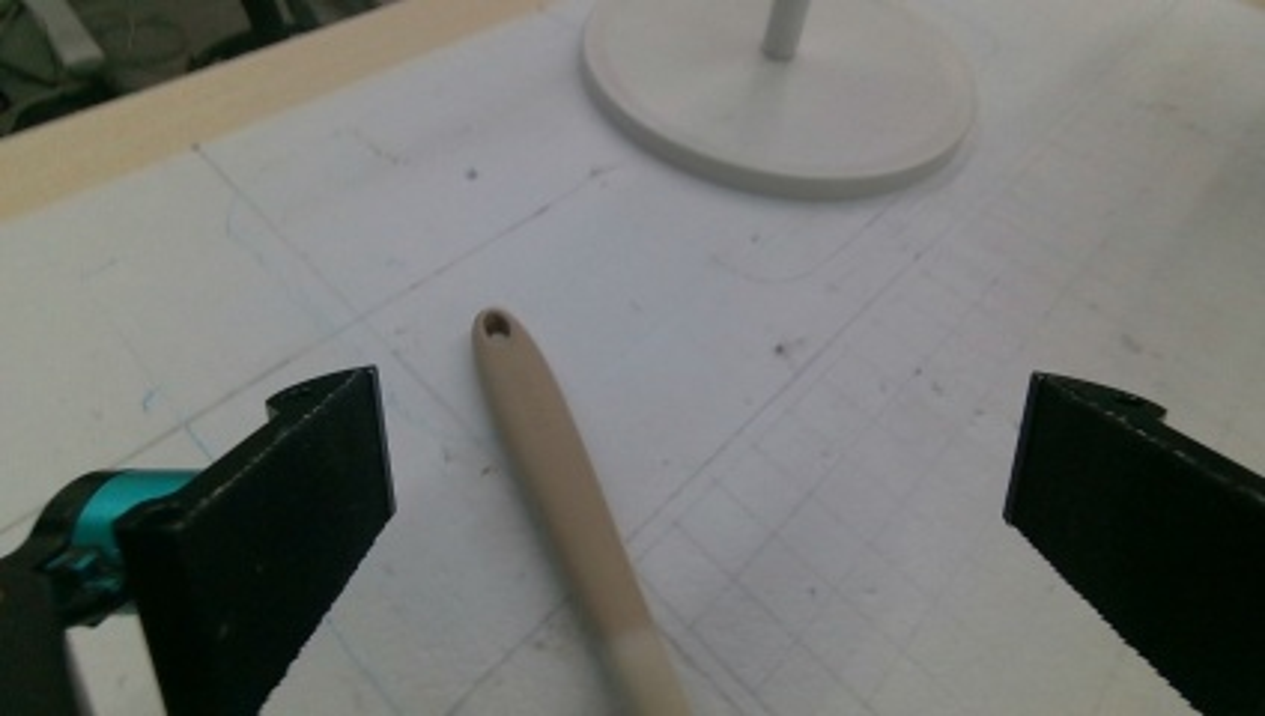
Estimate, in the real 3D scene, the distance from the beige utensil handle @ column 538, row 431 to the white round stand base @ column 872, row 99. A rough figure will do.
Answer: 10 in
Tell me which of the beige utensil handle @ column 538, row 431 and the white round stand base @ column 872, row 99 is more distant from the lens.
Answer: the white round stand base
